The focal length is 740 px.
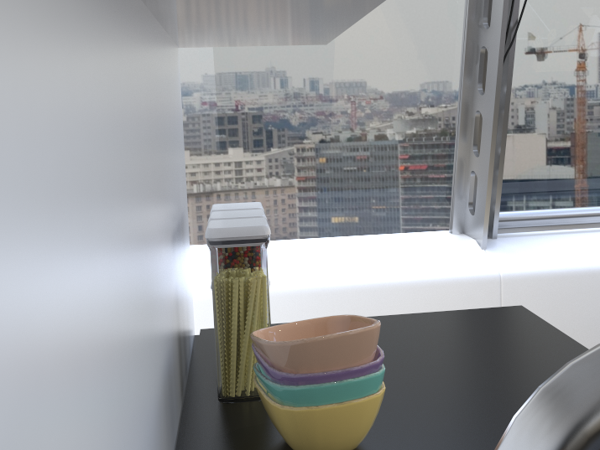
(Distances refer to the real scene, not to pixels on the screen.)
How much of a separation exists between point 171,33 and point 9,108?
1062 mm

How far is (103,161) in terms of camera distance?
66cm

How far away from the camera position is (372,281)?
320 cm

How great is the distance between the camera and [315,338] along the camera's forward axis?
1.03 m

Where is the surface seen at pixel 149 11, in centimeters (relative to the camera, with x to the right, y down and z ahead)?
(-22, -32, 110)

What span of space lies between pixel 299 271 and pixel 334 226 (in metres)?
0.45

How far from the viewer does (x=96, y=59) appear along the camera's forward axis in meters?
0.64

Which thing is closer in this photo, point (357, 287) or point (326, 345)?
point (326, 345)

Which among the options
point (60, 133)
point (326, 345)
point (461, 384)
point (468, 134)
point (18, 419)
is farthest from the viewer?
point (468, 134)

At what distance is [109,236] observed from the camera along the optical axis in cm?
67

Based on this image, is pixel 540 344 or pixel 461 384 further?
pixel 540 344

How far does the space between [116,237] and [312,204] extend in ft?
9.48

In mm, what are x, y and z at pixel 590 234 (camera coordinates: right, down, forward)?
(1410, 46, 3548)

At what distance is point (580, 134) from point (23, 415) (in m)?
3.56

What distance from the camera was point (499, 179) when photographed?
3.39 meters

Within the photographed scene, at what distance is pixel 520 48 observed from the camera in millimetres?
3355

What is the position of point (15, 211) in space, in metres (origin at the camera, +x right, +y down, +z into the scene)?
(-0.15, -0.01, 0.39)

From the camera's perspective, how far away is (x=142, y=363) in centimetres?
85

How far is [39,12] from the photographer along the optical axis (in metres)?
0.46

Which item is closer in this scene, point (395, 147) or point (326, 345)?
point (326, 345)

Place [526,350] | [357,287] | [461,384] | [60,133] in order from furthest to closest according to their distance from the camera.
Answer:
[357,287] → [526,350] → [461,384] → [60,133]

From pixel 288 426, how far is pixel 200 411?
0.95ft

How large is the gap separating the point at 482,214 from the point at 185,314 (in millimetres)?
2133
